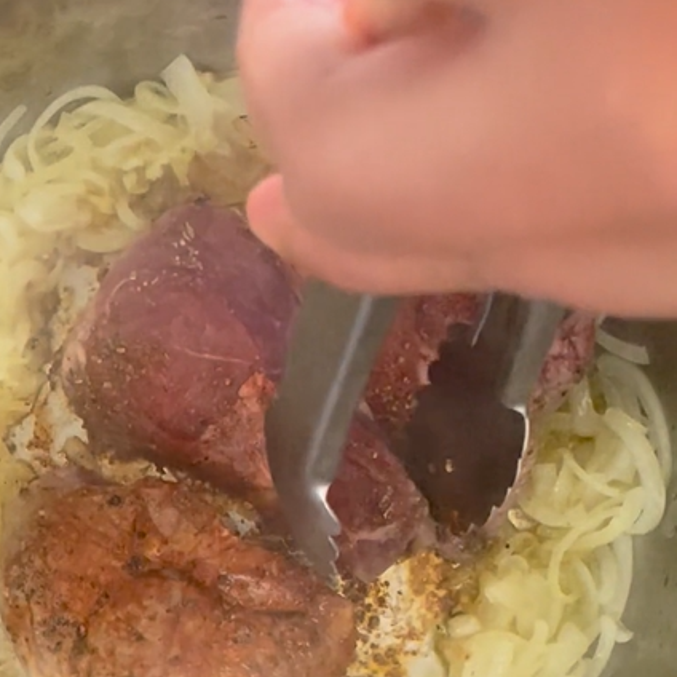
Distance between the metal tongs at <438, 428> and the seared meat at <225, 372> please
1.9 inches
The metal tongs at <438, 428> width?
2.0 inches
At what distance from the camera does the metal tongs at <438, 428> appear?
12.7 inches
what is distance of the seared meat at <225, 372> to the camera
12.8 inches
